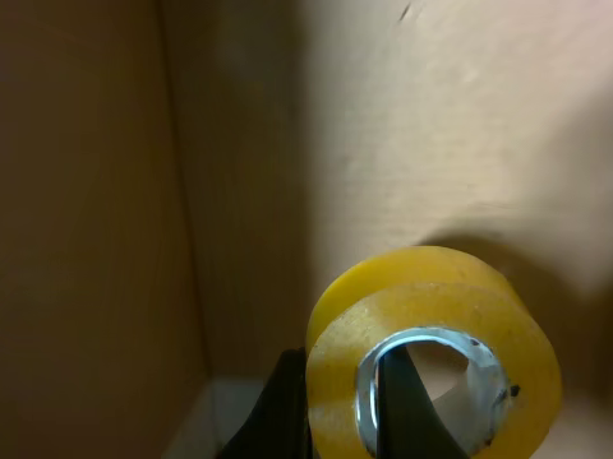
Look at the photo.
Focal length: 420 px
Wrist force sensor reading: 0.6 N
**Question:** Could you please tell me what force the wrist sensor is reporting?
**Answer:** The wrist force sensor is reporting 0.6 N.

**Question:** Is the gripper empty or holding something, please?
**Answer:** Holding something

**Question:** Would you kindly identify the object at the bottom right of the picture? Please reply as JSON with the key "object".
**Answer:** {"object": "roll of yellow tape"}

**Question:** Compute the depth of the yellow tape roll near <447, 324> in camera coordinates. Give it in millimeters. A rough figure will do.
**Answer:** Somewhere near 78 mm.

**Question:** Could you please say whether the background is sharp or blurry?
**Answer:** Blurry and out of focus

